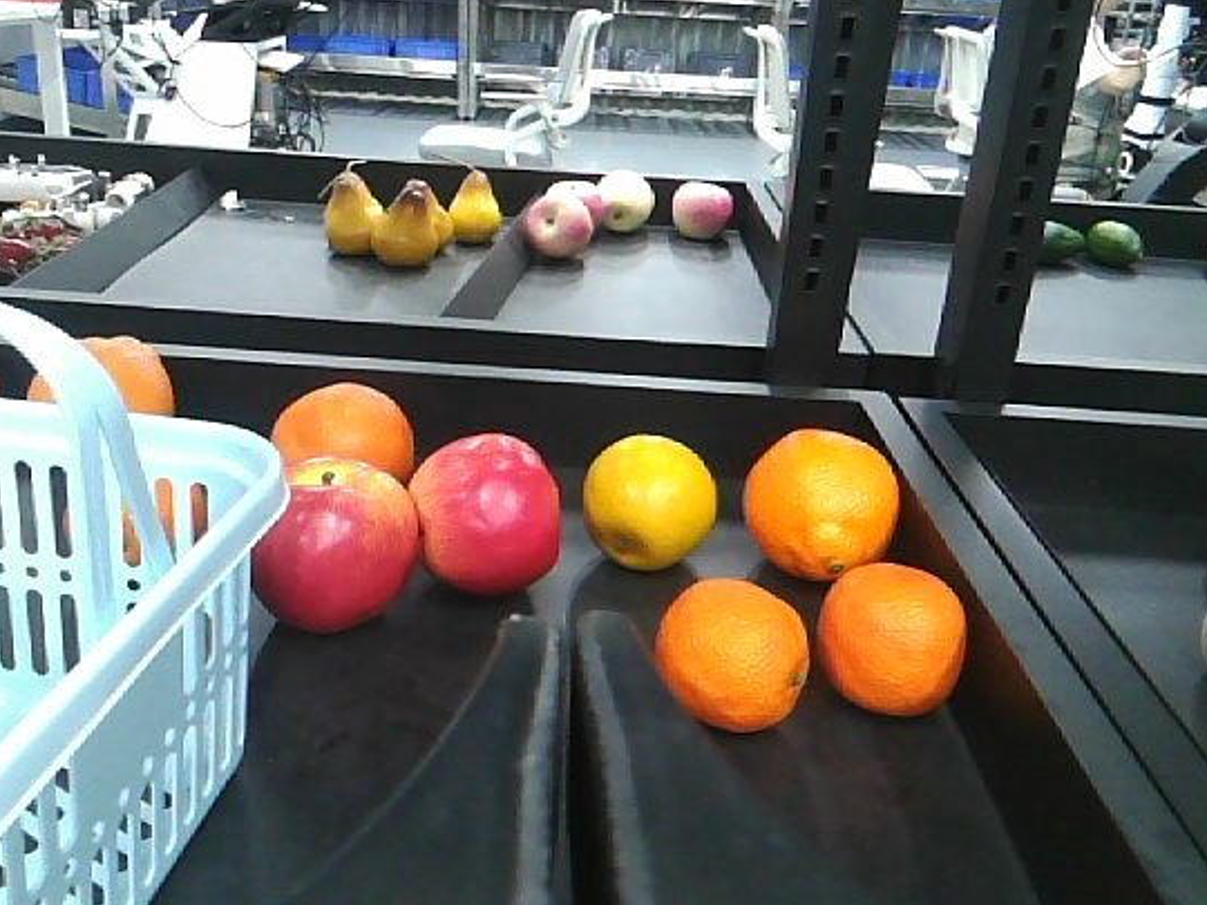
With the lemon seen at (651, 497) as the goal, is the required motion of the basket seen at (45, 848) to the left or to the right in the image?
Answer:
right
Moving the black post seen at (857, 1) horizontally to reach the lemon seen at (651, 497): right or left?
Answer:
left
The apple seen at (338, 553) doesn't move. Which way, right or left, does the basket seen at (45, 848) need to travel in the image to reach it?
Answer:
right
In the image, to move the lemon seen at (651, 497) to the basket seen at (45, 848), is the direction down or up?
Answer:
down
